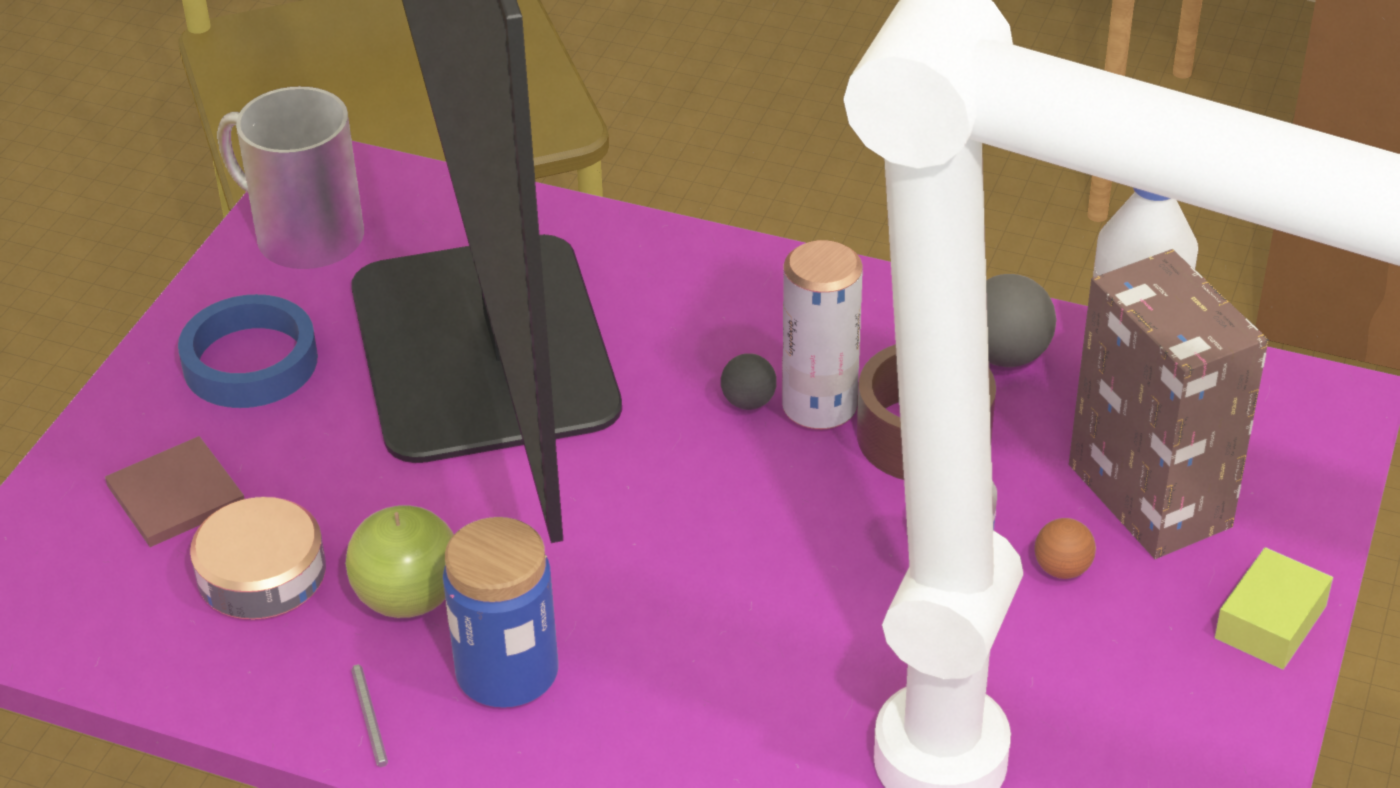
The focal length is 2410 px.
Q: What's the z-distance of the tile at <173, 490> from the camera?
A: About 5.4 ft.
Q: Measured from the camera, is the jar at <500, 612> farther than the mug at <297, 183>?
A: Nope.
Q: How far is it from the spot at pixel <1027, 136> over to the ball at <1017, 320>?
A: About 1.9 ft.
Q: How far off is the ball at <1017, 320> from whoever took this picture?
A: About 5.5 ft.
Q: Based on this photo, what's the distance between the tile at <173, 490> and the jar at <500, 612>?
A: About 1.0 ft.
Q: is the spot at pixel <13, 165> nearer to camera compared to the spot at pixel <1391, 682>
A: Nope.
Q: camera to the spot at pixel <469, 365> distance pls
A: About 5.7 ft.
